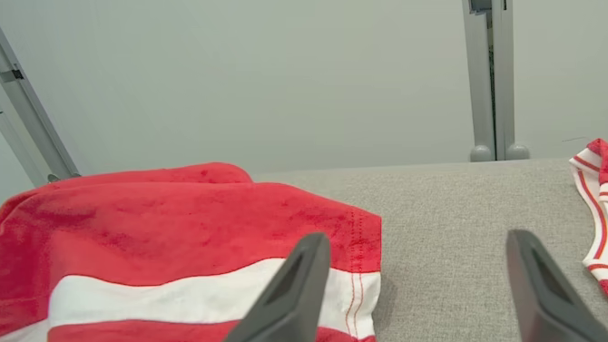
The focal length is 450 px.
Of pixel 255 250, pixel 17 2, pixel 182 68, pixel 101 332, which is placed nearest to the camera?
pixel 101 332

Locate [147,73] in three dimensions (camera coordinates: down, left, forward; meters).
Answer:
(-0.196, 0.312, 1.023)

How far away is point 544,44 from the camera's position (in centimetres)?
68.3

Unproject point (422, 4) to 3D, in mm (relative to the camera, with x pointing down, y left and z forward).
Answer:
(-276, -196, 741)

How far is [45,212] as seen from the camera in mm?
317

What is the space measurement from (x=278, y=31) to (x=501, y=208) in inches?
24.35

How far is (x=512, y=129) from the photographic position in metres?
0.763

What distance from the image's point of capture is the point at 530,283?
0.082m

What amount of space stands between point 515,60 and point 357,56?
0.279 m

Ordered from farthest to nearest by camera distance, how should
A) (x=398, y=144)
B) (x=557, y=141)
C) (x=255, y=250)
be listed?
(x=398, y=144) → (x=557, y=141) → (x=255, y=250)

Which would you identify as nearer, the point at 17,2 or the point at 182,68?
the point at 182,68

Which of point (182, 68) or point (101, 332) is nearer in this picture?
point (101, 332)

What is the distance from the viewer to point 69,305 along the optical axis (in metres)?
0.254

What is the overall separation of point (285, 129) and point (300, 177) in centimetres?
42.9

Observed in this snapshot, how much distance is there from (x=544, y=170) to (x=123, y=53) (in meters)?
0.882

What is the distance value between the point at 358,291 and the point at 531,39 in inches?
24.15

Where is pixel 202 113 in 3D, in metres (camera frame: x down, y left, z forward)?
(-0.117, 0.204, 1.015)

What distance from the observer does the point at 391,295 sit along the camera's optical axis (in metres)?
0.294

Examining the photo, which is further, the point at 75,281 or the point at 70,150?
the point at 70,150

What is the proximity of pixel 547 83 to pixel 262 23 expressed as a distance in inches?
20.41

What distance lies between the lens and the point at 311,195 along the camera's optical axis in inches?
11.43

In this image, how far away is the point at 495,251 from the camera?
304mm

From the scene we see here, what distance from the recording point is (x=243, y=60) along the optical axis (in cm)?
91.9
